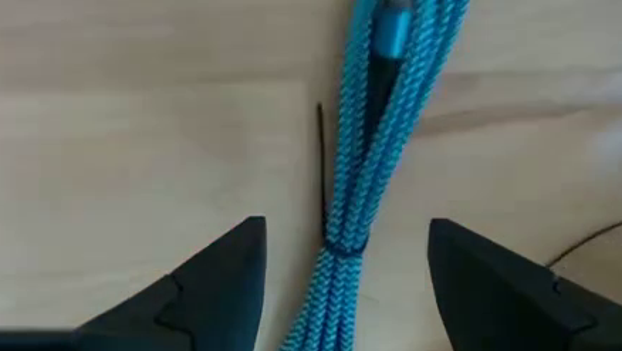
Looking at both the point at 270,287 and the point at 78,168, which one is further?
the point at 270,287

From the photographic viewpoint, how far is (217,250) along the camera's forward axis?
0.279ft

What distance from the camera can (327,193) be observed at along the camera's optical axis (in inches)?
5.11

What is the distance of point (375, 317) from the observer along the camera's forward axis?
5.96 inches

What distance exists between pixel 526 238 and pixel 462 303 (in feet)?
0.260

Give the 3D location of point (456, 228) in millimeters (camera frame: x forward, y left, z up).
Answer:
(99, -31, -11)

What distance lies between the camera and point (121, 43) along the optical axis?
104 mm

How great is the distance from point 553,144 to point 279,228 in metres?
0.089

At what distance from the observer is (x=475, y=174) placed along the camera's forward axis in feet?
0.463

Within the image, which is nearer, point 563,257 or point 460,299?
point 460,299

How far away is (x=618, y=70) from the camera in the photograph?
0.460 feet

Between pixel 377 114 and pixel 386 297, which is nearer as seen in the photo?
pixel 377 114

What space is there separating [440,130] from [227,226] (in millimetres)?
66

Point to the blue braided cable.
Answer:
[375, 105]

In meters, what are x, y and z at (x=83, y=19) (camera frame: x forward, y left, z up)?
(0.100, 0.050, 0.035)

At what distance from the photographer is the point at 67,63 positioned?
102 mm

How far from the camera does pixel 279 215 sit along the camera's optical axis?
13.0 centimetres

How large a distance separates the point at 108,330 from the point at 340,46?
0.277ft
